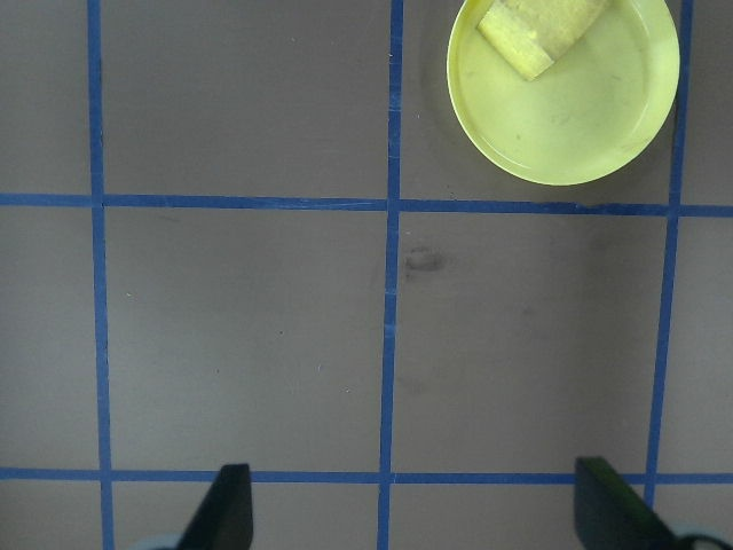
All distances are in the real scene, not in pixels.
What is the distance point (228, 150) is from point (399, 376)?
23.5cm

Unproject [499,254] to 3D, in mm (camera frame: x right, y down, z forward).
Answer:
(108, -16, 443)

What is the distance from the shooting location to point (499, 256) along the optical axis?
44.3 cm

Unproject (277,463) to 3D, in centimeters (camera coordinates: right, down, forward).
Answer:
(-8.1, 16.4, 46.0)

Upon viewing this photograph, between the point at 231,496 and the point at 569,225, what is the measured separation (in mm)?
384

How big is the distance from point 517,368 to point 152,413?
12.36 inches

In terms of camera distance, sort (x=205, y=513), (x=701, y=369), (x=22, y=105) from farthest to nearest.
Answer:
(x=701, y=369) > (x=22, y=105) > (x=205, y=513)

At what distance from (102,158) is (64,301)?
0.123 metres

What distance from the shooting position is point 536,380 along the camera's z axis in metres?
0.456

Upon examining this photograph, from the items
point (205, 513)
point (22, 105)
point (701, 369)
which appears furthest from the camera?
point (701, 369)

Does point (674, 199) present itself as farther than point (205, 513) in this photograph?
Yes

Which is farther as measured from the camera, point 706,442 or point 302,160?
point 706,442

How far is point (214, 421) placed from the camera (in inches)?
17.89

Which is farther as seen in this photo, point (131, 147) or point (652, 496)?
point (652, 496)

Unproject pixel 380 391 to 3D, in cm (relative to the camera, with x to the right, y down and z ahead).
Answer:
(0.8, 10.0, 45.4)

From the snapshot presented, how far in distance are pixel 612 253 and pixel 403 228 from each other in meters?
0.177

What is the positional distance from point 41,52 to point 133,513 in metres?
0.392

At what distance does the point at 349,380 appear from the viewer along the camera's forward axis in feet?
1.485

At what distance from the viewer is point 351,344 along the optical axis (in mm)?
449

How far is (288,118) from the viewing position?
0.427 m

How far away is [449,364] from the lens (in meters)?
0.453

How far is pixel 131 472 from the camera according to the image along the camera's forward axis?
0.458 meters

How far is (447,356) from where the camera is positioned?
45.2 cm
